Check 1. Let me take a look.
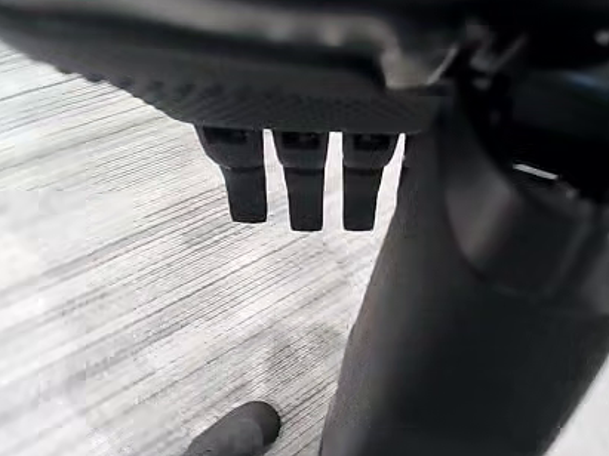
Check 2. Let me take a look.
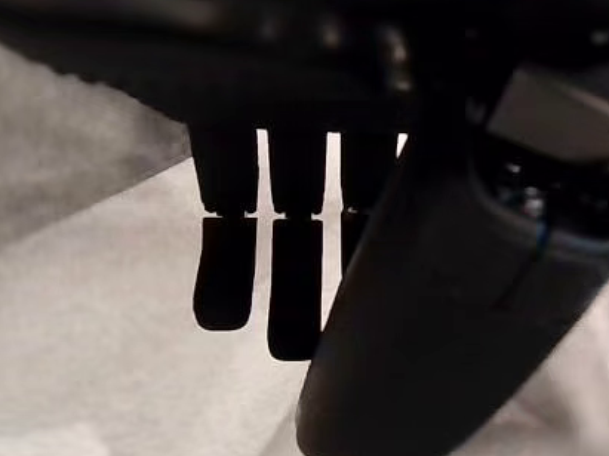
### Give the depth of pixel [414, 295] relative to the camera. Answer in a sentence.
That's 6.3 centimetres.

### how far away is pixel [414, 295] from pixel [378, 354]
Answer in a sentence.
It's about 1.4 centimetres.

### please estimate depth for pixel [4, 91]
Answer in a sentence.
Pixel [4, 91] sits about 21.0 centimetres away.

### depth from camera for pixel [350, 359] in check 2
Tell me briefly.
Roughly 7.6 centimetres from the viewpoint.

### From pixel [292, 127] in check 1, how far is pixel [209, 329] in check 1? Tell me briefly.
Around 56.6 centimetres, point to point.

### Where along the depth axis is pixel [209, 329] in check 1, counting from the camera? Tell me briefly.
Maybe 61.3 centimetres.

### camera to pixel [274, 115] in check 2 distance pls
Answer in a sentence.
Its depth is about 7.7 centimetres.

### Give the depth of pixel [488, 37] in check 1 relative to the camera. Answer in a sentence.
That's 5.5 centimetres.

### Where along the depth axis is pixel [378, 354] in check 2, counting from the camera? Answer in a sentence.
I'd estimate 7.1 centimetres.

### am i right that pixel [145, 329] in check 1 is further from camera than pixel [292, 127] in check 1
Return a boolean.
true

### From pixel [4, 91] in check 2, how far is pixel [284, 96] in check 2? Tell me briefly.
roughly 19.4 centimetres

